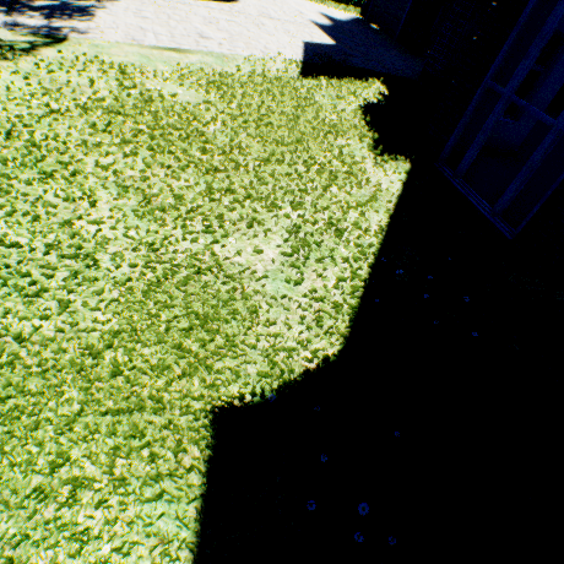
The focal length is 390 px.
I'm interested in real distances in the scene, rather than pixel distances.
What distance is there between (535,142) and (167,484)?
542 inches

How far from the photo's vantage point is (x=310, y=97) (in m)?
10.4

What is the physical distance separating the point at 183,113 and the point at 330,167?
3277mm

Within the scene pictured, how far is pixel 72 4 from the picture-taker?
1183cm

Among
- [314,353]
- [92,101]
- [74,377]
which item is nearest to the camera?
[74,377]

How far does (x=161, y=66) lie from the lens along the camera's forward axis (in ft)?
31.7

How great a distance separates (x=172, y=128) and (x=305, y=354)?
5444 mm

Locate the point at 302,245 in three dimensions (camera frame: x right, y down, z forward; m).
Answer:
(0.32, -0.56, 5.92)

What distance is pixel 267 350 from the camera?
4731mm

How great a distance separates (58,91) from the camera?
26.2 ft

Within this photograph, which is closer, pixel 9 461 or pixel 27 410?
pixel 9 461

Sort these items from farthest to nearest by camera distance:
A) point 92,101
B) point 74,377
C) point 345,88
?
point 345,88, point 92,101, point 74,377

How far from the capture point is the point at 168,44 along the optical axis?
1086 centimetres

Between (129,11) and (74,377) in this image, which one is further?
(129,11)

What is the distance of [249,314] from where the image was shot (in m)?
5.01

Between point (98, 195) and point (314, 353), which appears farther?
point (98, 195)

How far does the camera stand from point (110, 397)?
4018mm

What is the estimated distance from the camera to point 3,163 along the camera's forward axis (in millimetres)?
6092

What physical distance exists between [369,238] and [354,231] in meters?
0.28

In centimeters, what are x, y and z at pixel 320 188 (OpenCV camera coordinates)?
(74, -178, 725)

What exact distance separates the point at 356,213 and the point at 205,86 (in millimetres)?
5408

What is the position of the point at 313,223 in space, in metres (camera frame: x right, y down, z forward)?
(0.52, -0.96, 6.29)

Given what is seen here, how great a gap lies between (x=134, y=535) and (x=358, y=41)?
1786cm
